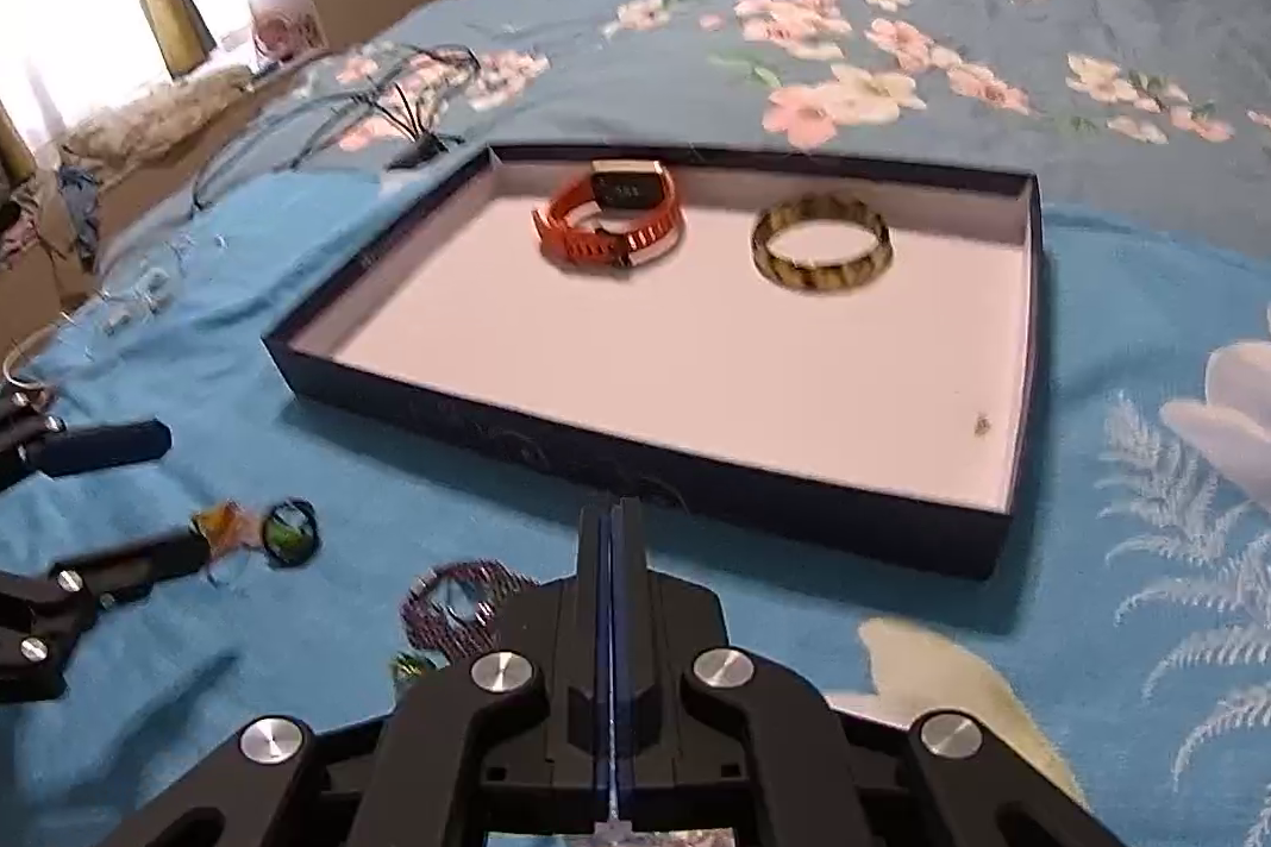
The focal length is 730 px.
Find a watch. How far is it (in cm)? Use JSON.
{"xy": [620, 188], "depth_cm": 36.6}
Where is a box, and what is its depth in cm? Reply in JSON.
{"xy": [865, 419], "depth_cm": 23.5}
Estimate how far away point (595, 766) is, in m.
0.070
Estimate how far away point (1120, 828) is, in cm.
11.1
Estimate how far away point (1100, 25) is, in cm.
73.6
